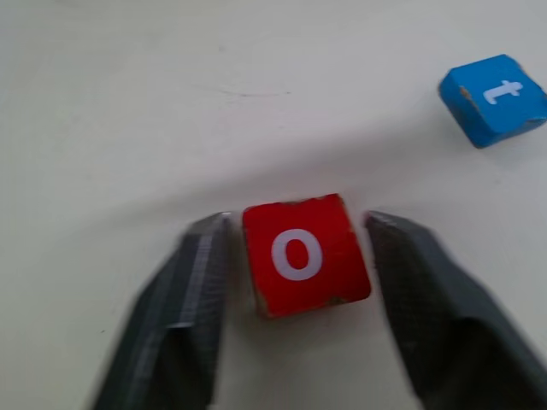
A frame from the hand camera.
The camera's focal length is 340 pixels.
Query: From the camera, how far is the spot at 223,190?
Result: 11.0 cm
Query: what is distance of the spot at 225,289 to the camera
Result: 9.3 cm
Query: Tell me how far into the scene the spot at 236,125 sits, measured from the camera.
Result: 12.2 cm
Query: How far away from the viewer does the spot at 297,186 sit?
Result: 11.2 cm
Query: If you stretched a string from the spot at 379,250 straight to the spot at 178,275, how long would it be?
Result: 5.5 cm
Query: How distant is the spot at 236,125 from the spot at 297,186?
Result: 3.2 cm
